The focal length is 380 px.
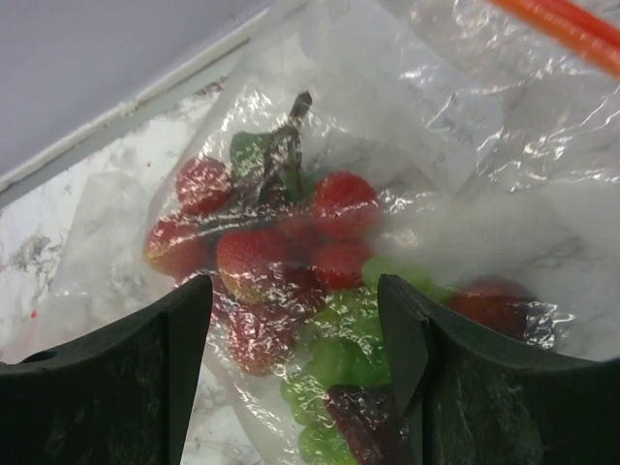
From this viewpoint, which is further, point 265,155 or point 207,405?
point 207,405

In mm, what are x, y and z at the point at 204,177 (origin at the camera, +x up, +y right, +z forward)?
(31, -59, 209)

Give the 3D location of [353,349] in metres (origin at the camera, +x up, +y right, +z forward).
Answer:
(-0.057, 0.020, 0.189)

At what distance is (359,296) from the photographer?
0.642 feet

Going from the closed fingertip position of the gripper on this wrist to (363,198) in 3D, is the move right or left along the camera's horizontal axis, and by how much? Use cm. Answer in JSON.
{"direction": "right", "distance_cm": 3.4}

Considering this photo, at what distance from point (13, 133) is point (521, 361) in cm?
52.1

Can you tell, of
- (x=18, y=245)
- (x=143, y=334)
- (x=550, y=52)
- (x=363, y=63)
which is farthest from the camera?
(x=18, y=245)

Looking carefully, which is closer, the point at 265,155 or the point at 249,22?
the point at 265,155

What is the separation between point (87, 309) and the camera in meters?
0.393

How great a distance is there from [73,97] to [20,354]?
12.65 inches

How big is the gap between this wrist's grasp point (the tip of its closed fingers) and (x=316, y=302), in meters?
0.051

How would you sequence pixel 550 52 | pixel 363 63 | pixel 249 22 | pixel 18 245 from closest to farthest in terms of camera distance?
1. pixel 550 52
2. pixel 363 63
3. pixel 249 22
4. pixel 18 245

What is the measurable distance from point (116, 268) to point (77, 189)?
0.116 metres

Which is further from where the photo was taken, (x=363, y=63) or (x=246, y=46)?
(x=246, y=46)

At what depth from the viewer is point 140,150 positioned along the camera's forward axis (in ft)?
1.181

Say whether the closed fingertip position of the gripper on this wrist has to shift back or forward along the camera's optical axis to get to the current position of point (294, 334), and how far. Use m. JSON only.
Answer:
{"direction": "forward", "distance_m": 0.047}

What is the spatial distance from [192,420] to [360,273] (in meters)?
0.211

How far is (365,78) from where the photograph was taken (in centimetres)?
24.5

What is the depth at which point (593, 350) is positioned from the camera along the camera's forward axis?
17.8cm

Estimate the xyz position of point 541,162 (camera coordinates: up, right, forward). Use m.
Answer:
(0.037, 0.117, 0.193)

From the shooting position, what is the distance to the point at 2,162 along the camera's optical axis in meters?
0.475

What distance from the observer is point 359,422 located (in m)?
0.183

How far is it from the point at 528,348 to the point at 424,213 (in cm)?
14.9

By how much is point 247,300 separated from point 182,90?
230 millimetres

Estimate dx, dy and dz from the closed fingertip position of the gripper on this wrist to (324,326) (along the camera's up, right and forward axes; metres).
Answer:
(-0.029, 0.013, 0.046)

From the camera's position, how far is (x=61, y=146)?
43.9 cm

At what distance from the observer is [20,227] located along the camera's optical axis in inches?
18.85
